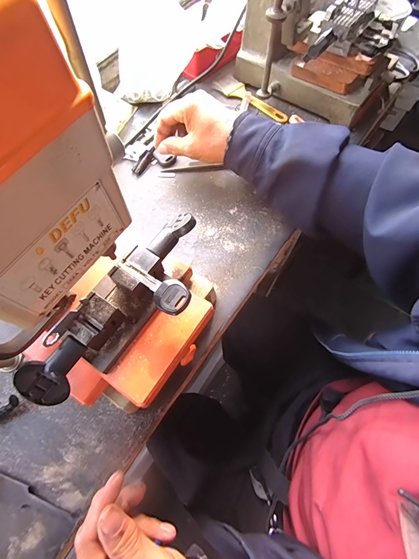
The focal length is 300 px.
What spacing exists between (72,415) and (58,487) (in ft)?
0.207

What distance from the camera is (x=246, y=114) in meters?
0.354

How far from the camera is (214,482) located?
0.470 m

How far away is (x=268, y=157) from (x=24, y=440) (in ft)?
1.321

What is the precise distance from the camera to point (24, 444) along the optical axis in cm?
30.3

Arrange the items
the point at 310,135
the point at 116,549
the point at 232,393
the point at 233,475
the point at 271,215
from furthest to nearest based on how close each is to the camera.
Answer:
the point at 232,393
the point at 233,475
the point at 271,215
the point at 310,135
the point at 116,549

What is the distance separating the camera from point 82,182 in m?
0.157

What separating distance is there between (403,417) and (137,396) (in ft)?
0.760

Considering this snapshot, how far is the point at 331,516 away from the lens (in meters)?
0.276

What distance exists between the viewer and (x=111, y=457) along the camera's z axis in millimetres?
297

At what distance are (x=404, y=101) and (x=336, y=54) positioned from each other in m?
0.848

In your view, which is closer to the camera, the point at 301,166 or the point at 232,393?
the point at 301,166

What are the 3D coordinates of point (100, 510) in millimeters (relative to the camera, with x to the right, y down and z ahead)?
(-82, 175, 225)

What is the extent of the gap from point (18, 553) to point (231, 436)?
1.333 ft

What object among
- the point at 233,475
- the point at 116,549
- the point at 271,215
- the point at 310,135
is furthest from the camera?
the point at 233,475

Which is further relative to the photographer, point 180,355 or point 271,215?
point 271,215

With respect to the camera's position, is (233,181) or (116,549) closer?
(116,549)

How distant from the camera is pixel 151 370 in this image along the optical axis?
0.822 feet

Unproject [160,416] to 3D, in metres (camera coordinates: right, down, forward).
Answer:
(-0.052, 0.147, 0.320)

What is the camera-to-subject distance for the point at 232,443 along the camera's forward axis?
570mm

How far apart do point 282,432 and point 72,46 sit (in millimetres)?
509

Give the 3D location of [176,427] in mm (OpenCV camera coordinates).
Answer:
(-62, 275, 553)

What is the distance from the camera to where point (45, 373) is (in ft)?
0.745
